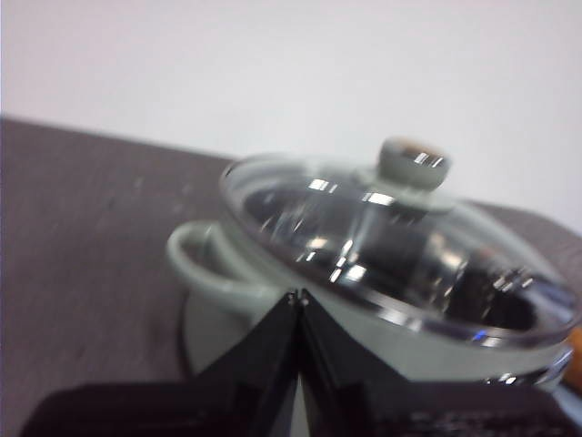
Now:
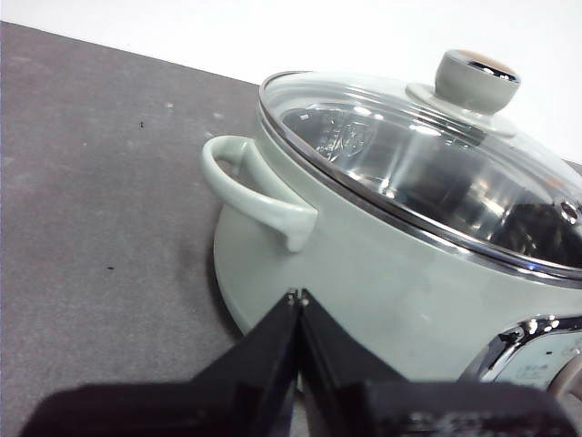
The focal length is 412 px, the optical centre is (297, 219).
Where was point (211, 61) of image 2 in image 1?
[178, 137]
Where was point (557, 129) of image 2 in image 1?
[505, 182]
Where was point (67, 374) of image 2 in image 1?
out of view
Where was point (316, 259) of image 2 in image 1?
hidden
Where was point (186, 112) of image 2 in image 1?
[155, 188]
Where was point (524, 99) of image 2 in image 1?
[470, 157]
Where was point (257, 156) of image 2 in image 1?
[220, 242]
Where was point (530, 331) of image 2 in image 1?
hidden
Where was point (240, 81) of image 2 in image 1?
[207, 154]
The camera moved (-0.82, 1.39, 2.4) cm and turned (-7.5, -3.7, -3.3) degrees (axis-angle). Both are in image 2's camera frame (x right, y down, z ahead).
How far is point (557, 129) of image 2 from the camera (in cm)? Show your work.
Same point in image 1: (505, 182)
Lens distortion: small
With the camera's turn undone = (505, 182) rotated by (7.5, 3.7, 3.3) degrees = (548, 138)
Disparity in x = 548 - 557 = -9 px, too small to triangulate
Depth by eye ~ 88.0 cm
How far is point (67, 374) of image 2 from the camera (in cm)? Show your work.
Same point in image 1: out of view, so can't triangulate
Depth by eye ~ 22.0 cm
